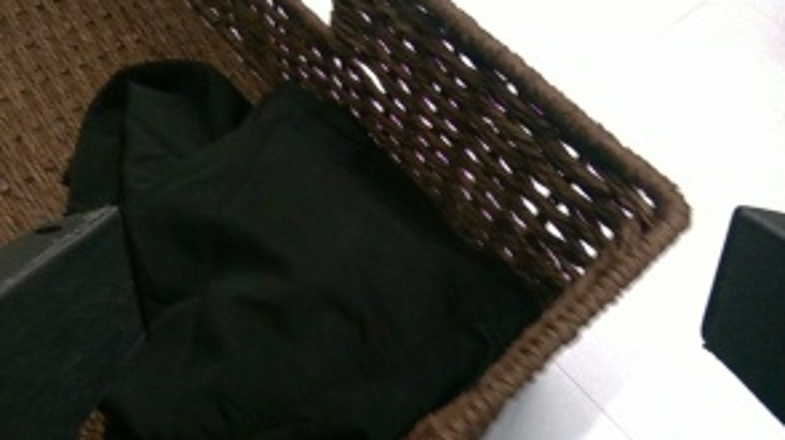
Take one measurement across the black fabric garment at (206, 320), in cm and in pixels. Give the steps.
Physical span ≈ 13.3 cm
Endpoints: (108, 422), (373, 148)
Span in pixels = √((373 − 108)² + (422 − 148)²) = 381 px
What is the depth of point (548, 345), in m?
0.132
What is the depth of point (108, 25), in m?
0.315
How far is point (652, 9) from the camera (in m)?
0.381
